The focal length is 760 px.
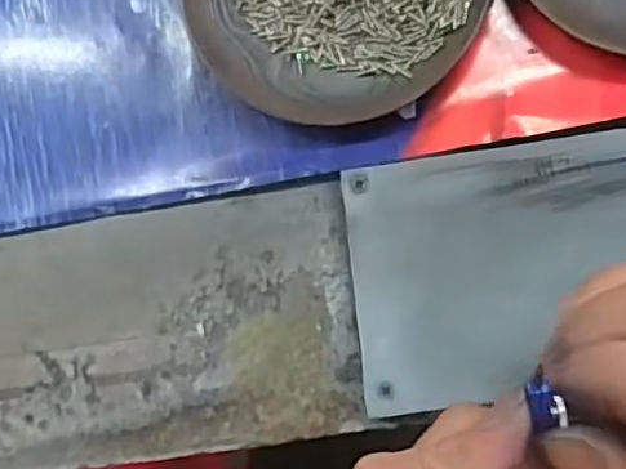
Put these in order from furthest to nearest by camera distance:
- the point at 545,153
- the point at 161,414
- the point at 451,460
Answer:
1. the point at 161,414
2. the point at 545,153
3. the point at 451,460

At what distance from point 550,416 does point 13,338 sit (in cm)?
23.1

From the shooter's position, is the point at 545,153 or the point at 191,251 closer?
the point at 545,153

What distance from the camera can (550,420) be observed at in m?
0.17

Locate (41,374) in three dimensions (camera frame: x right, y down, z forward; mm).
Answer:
(-110, 57, 316)

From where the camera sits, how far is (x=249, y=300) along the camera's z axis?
0.993 ft

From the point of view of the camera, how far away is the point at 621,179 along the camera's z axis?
27.0 cm

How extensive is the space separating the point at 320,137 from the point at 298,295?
6.3 centimetres

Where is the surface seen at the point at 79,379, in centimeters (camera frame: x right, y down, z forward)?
(-9.4, 5.9, 31.2)

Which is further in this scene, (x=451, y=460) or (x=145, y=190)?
(x=145, y=190)

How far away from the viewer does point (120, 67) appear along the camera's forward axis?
1.039 ft

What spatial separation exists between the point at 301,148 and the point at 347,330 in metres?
0.07

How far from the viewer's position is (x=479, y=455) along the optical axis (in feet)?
0.56

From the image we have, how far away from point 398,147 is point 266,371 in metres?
0.10

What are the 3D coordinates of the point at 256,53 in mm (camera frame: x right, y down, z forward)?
(-22, -71, 297)

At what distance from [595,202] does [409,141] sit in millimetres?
72

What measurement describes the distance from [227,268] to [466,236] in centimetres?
9.5

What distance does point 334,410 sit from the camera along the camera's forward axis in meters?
0.29

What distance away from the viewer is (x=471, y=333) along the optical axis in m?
0.28

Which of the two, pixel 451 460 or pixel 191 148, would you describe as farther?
pixel 191 148

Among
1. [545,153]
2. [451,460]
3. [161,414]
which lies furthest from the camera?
[161,414]

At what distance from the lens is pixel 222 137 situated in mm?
307

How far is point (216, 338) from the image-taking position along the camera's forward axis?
0.998 ft
